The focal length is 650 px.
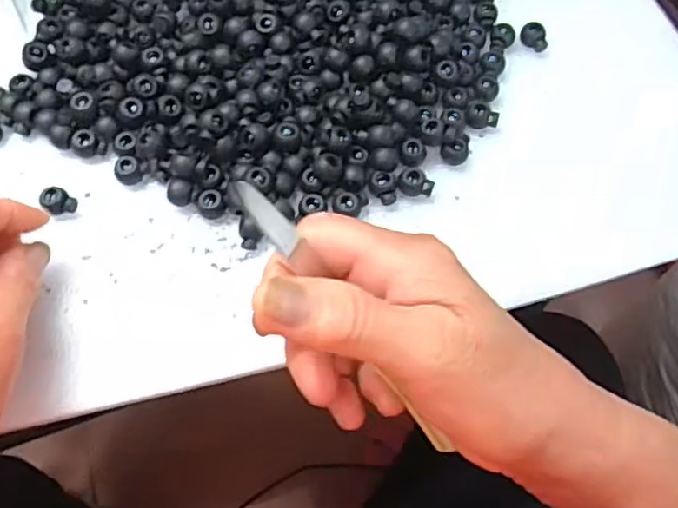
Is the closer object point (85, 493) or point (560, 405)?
point (560, 405)

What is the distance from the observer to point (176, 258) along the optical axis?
13.34 inches

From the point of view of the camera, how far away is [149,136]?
0.347 meters

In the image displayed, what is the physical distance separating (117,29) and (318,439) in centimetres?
70.9

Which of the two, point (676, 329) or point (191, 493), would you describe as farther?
point (191, 493)

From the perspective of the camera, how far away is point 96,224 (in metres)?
0.344

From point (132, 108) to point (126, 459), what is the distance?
31.63 inches

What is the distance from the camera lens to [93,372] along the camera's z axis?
0.312 m

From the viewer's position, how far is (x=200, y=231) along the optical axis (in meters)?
0.345

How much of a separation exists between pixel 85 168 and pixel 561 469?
28.2cm

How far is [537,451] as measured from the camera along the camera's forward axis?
223mm

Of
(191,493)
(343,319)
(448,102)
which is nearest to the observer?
(343,319)

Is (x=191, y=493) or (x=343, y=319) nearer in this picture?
(x=343, y=319)

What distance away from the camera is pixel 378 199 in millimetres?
355

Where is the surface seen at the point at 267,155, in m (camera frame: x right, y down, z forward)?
(-0.039, -0.054, 0.353)

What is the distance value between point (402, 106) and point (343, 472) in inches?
27.04

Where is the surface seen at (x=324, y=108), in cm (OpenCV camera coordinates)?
(-0.8, -8.4, 37.1)

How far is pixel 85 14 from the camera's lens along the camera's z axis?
0.386 meters

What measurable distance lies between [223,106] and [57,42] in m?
0.113

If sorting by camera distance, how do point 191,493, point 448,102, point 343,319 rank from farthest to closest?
1. point 191,493
2. point 448,102
3. point 343,319

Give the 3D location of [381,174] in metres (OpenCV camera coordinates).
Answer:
(0.023, -0.044, 0.354)

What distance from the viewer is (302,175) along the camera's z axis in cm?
35.0

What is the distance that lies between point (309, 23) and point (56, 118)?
0.153 metres
